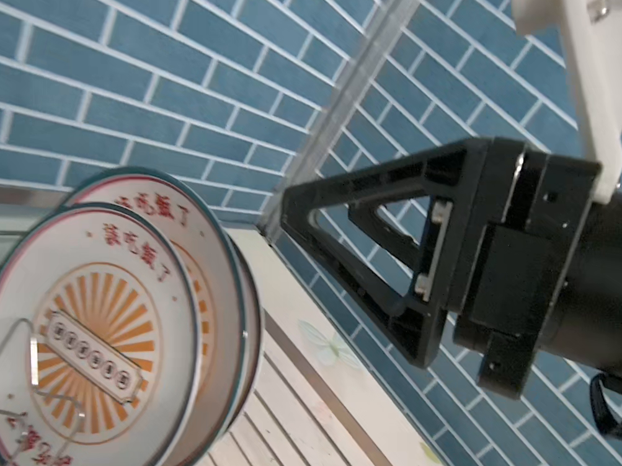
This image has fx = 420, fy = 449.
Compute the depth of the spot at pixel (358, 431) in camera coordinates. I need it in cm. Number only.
33.9

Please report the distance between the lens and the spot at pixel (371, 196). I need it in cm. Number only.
14.4

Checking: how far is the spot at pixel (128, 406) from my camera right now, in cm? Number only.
26.4

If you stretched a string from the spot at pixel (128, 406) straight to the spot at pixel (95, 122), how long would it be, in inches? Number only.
14.4

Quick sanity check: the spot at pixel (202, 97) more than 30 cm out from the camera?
yes

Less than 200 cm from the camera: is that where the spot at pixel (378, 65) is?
yes

